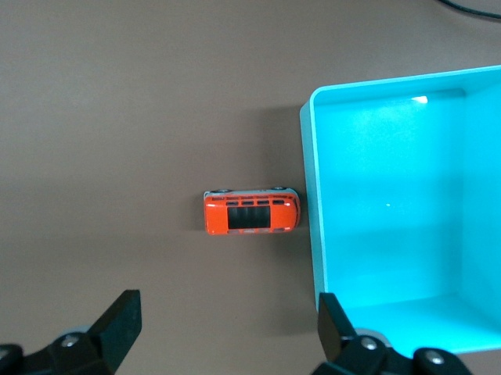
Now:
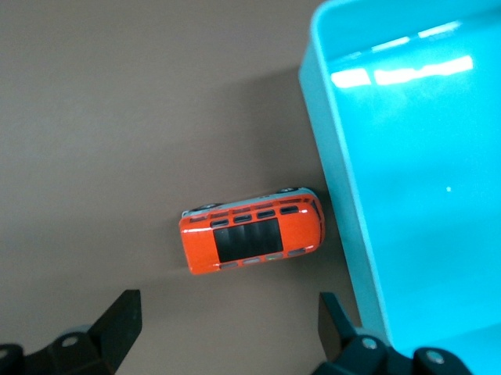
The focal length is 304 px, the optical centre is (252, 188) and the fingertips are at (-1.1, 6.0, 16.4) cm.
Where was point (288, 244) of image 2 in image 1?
[274, 223]
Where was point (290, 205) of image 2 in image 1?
[279, 199]
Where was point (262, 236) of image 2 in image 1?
[258, 216]
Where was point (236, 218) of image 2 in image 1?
[243, 202]
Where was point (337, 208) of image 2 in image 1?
[310, 206]
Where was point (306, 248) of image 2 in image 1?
[285, 229]
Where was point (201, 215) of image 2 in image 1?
[219, 196]
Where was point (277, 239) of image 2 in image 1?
[267, 219]
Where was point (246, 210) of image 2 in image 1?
[250, 198]
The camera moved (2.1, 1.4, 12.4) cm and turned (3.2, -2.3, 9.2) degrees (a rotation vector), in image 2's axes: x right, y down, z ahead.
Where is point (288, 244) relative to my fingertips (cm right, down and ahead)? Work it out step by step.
Match in image 1: (274, 223)
Lens distortion: small
Without the rotation = (274, 223) rotated by (-3.2, 2.3, -9.2) degrees = (293, 235)
Shift in y = 235 - 244 = -9 px, too small to triangulate
Depth by eye: about 23.5 cm
Right of the camera = (x - centre x) * depth / focal length = (288 - 252) * 23.5 / 304 = 2.8 cm
Down from the camera = (y - centre y) * depth / focal length = (244 - 188) * 23.5 / 304 = 4.3 cm
Offset = (right, down, depth) - fingertips = (2.8, 4.3, 23.5) - (-1.1, 6.0, 16.4) = (3.9, -1.7, 7.1) cm
Between the fingers? no
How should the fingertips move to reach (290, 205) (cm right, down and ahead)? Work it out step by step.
Match in image 1: (279, 199)
Lens distortion: small
Without the rotation = (279, 199) rotated by (-3.2, 2.3, -9.2) degrees = (294, 211)
Shift in y = 211 - 205 = 6 px, too small to triangulate
Depth by eye: about 23.6 cm
Right of the camera = (x - centre x) * depth / focal length = (290 - 252) * 23.6 / 304 = 3.0 cm
Down from the camera = (y - centre y) * depth / focal length = (205 - 188) * 23.6 / 304 = 1.3 cm
Offset = (right, down, depth) - fingertips = (3.0, 1.3, 23.6) - (-1.1, 6.0, 16.4) = (4.1, -4.7, 7.2) cm
Between the fingers? no
